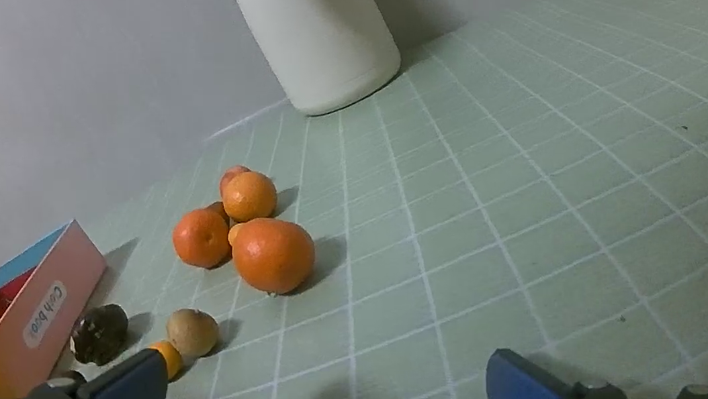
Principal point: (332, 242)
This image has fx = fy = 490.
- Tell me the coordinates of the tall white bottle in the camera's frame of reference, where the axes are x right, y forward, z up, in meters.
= (-0.013, 0.428, 0.207)
